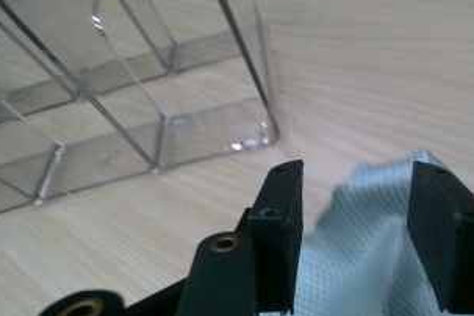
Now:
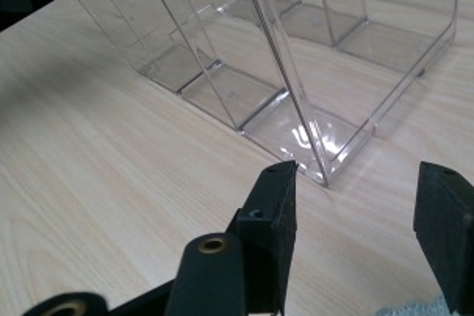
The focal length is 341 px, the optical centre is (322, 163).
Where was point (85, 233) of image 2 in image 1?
out of view
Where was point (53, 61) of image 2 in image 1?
out of view
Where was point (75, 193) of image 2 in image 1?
out of view
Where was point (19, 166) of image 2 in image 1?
out of view
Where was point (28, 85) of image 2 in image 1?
out of view
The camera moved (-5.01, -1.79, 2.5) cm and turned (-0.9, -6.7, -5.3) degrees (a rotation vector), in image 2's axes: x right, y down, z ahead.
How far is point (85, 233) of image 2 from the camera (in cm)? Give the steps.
In image 1: out of view, so can't triangulate
Depth by eye ≈ 21.2 cm
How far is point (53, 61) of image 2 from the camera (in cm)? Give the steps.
In image 1: out of view, so can't triangulate
Depth by eye ≈ 36.5 cm
